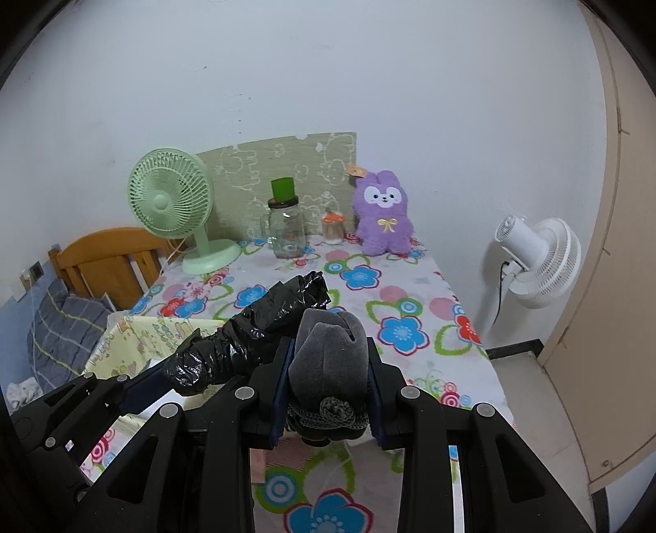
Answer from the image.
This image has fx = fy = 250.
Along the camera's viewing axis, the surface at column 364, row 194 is 583 millimeters out.
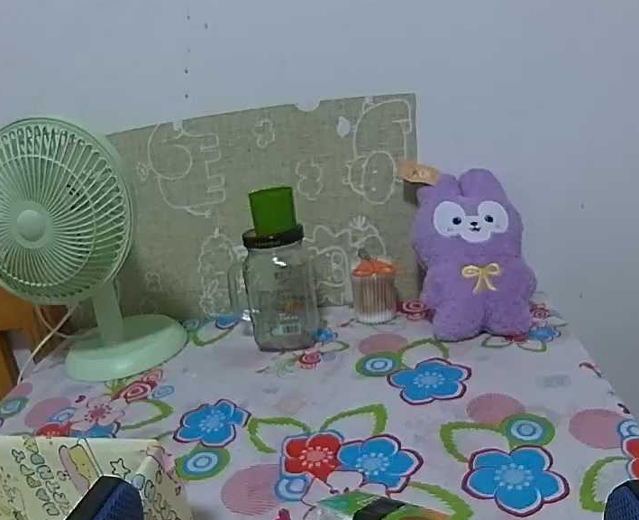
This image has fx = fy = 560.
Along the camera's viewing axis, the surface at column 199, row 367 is 643 millimeters out.
